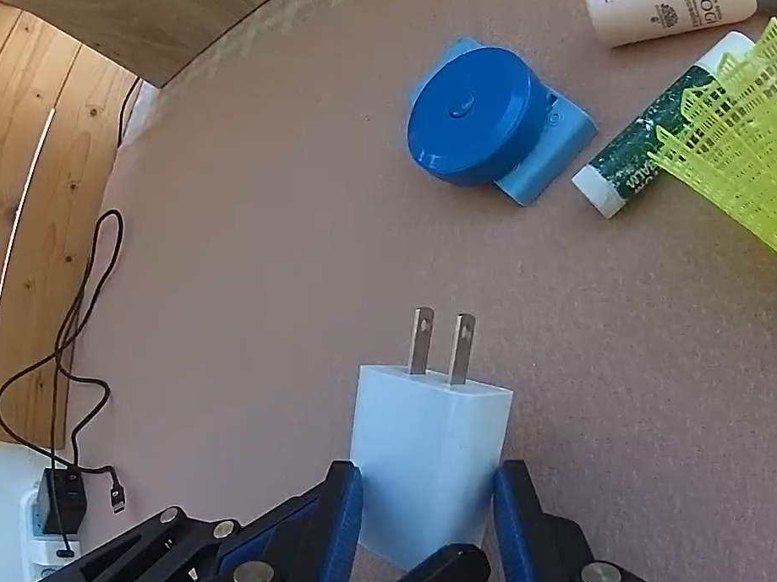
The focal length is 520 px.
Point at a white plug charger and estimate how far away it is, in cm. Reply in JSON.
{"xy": [429, 432], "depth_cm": 11.3}
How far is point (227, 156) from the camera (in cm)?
29.2
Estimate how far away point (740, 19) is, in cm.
11.5
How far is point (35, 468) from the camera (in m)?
0.41
